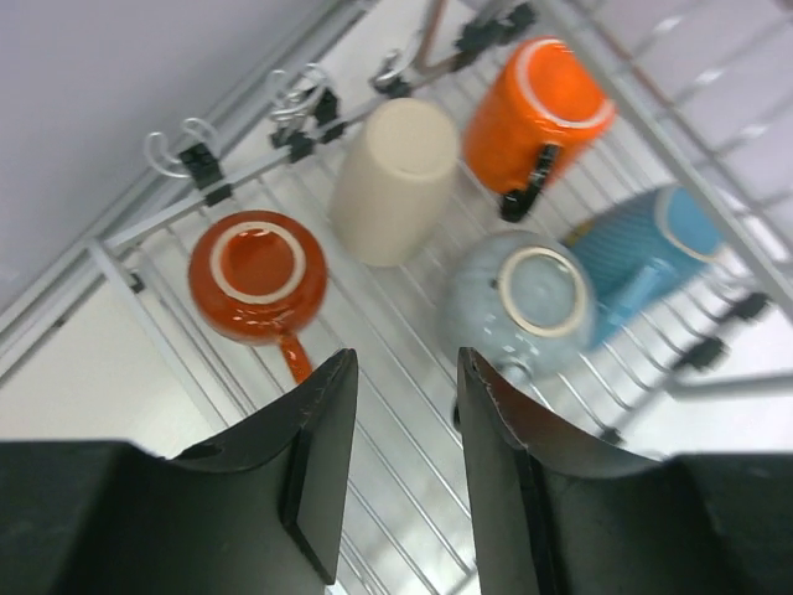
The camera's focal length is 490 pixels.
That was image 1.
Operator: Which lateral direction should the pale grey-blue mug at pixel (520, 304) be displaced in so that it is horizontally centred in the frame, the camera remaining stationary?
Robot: Left.
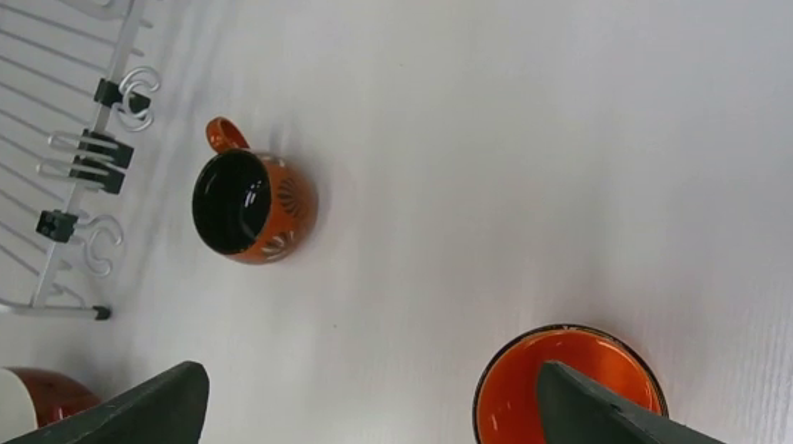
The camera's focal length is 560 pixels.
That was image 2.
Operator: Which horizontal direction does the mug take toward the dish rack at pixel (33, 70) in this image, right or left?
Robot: Left.
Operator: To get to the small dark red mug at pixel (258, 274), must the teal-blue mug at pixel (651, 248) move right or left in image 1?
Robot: Left.
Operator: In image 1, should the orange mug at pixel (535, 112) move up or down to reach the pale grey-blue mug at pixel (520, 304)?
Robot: Down.
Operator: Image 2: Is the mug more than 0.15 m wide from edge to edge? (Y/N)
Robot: N.
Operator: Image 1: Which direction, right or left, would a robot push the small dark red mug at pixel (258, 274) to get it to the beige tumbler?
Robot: Right.
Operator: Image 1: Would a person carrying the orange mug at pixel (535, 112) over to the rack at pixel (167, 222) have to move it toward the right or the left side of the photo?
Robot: Left.
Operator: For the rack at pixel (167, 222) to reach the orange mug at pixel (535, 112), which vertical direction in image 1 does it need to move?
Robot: Up.
